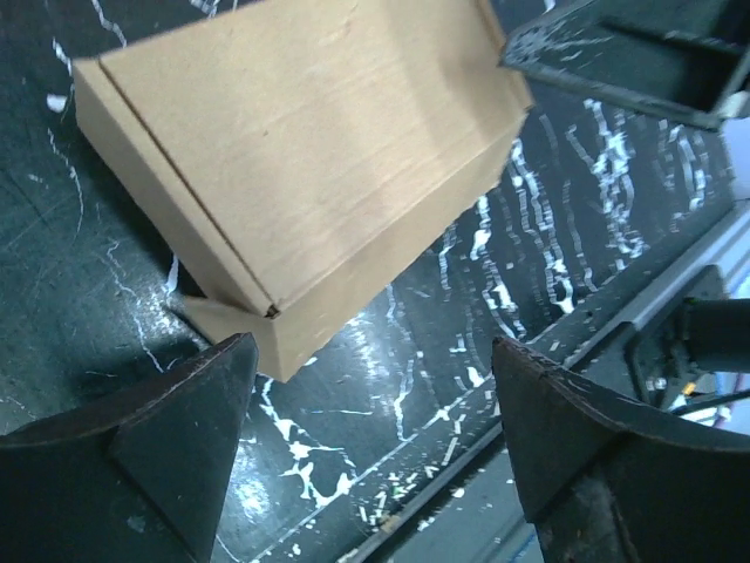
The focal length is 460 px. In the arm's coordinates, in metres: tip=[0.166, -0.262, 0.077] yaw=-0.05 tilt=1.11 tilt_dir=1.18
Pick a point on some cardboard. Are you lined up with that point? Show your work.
Cardboard: pixel (300, 141)
Going straight down, the gripper lands at: (309, 345)
Offset right in the picture ≈ -0.020 m
Offset up in the picture ≈ 0.071 m
Picture right, in the arm's axes = (cos(yaw), sin(yaw)) = (cos(-0.05), sin(-0.05)) = (0.999, -0.050)
Picture up, in the arm's axes = (-sin(yaw), cos(yaw)) = (0.050, 0.999)
Move = offset right × picture right + offset up × picture up = -0.020 × (0.999, -0.050) + 0.071 × (0.050, 0.999) = (-0.016, 0.072) m
Target = tip + move = (0.166, -0.262) + (-0.016, 0.072) = (0.150, -0.190) m
Length of the move = √((-0.016)² + 0.072²) = 0.074 m
Lined up (within 0.02 m)? 0.074 ≥ 0.02, so no
